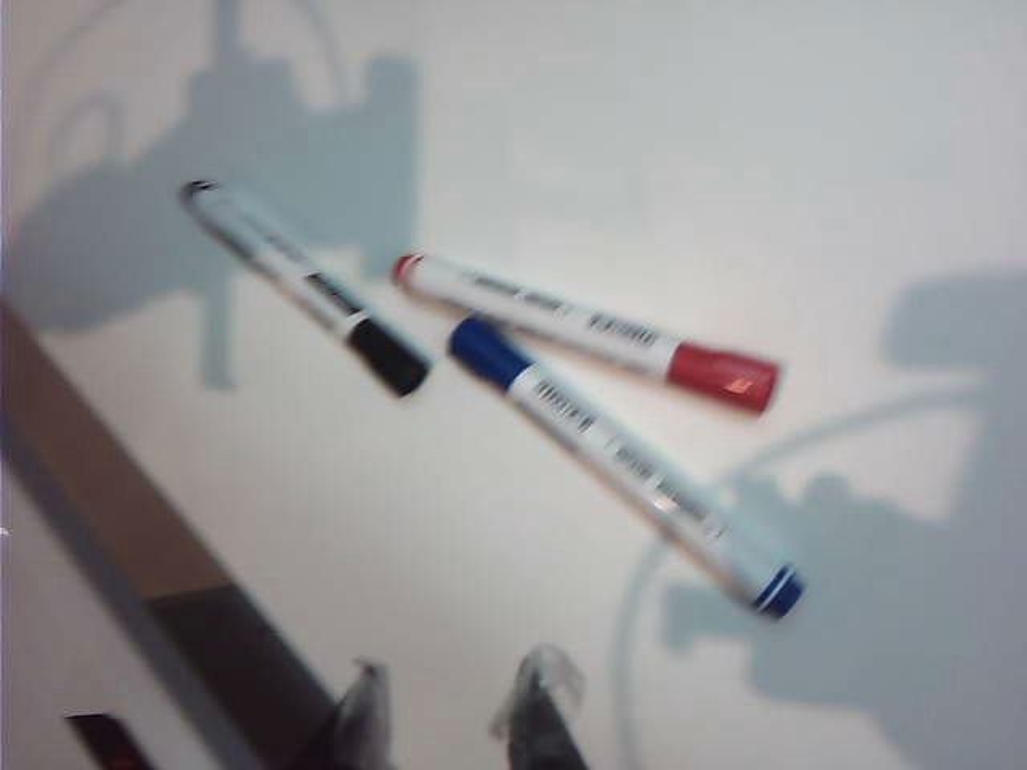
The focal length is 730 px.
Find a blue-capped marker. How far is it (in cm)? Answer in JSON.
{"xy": [758, 576], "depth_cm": 22.0}
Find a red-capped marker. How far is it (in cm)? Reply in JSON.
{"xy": [735, 377], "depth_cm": 22.4}
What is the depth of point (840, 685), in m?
0.22
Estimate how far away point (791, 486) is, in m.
0.23
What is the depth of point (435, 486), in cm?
28.1
